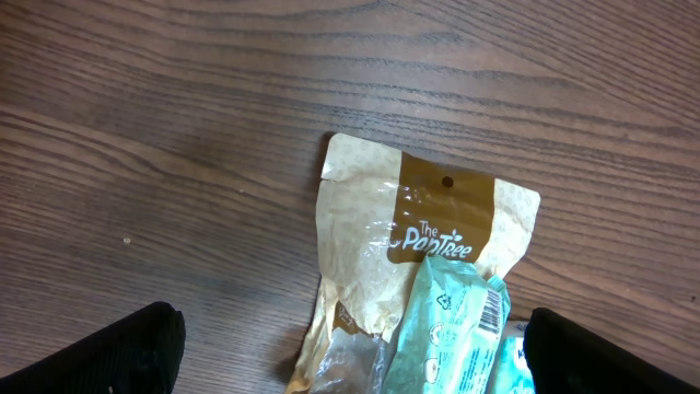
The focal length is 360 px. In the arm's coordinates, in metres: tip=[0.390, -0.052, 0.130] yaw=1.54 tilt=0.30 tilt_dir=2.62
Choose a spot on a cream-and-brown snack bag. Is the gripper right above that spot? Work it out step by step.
Cream-and-brown snack bag: at (407, 208)
Spot straight below the gripper: (321, 222)
Offset right in the picture ≈ 0.048 m
Offset up in the picture ≈ 0.007 m
Picture right, in the arm's axes = (cos(yaw), sin(yaw)) = (cos(1.54), sin(1.54)) = (0.031, 1.000)
Picture up, in the arm's axes = (-sin(yaw), cos(yaw)) = (-1.000, 0.031)
Move = offset right × picture right + offset up × picture up = 0.048 × (0.031, 1.000) + 0.007 × (-1.000, 0.031) = (-0.006, 0.048) m
Goal = tip + move = (0.390, -0.052) + (-0.006, 0.048) = (0.384, -0.004) m
Length of the move = √((-0.006)² + 0.048²) = 0.048 m
Lined up (within 0.02 m)? 0.048 ≥ 0.02, so no
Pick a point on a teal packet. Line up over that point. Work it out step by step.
Teal packet: at (457, 310)
Spot straight below the gripper: (321, 222)
Offset right in the picture ≈ 0.076 m
Offset up in the picture ≈ -0.049 m
Picture right, in the arm's axes = (cos(yaw), sin(yaw)) = (cos(1.54), sin(1.54)) = (0.031, 1.000)
Picture up, in the arm's axes = (-sin(yaw), cos(yaw)) = (-1.000, 0.031)
Move = offset right × picture right + offset up × picture up = 0.076 × (0.031, 1.000) + (-0.049) × (-1.000, 0.031) = (0.051, 0.074) m
Goal = tip + move = (0.390, -0.052) + (0.051, 0.074) = (0.441, 0.022) m
Length of the move = √(0.051² + 0.074²) = 0.090 m
Lined up already (within 0.02 m)? 0.090 ≥ 0.02, so no
